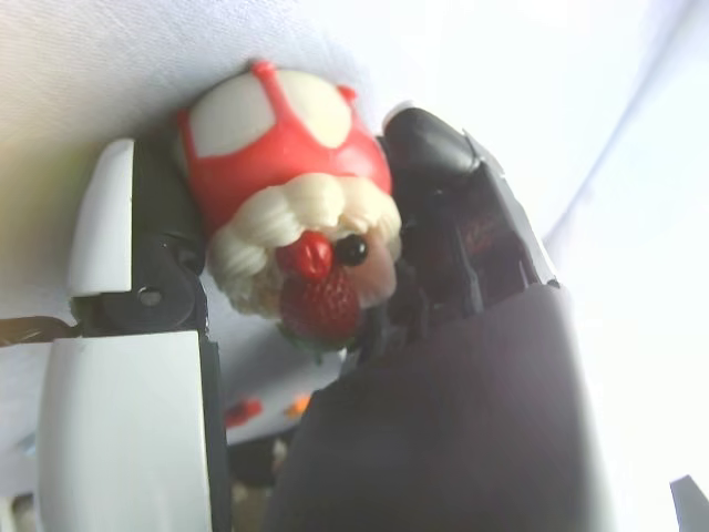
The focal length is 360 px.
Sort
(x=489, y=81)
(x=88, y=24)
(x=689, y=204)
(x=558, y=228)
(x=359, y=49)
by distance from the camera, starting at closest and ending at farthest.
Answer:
(x=88, y=24) < (x=359, y=49) < (x=489, y=81) < (x=689, y=204) < (x=558, y=228)

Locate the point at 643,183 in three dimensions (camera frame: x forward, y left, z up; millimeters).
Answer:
(304, -222, 84)

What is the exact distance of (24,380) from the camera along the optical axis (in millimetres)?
176

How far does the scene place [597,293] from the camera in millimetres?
437

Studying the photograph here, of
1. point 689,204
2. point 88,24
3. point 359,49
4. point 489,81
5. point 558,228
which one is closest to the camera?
point 88,24

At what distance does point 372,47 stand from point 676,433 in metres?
0.575

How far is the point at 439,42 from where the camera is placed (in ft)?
0.448

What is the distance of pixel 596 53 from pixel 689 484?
0.547 m

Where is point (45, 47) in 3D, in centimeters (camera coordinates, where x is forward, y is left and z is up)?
(8.0, 7.6, 5.4)

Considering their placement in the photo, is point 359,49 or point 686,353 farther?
point 686,353

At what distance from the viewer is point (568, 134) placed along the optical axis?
250mm

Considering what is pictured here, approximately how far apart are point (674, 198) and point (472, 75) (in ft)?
0.786

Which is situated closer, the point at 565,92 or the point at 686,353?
the point at 565,92

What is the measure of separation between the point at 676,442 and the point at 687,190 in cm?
36.2

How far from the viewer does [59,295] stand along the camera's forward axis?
14.0 centimetres

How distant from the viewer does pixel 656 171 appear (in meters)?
0.289

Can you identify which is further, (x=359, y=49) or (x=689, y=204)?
(x=689, y=204)

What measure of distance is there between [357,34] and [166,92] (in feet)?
0.201

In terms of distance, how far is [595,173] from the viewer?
0.329 m

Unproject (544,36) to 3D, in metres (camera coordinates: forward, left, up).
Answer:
(0.161, -0.074, 0.110)

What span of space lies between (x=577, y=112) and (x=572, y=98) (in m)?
0.020

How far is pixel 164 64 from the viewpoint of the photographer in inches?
3.81

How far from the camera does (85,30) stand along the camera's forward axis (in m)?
0.082
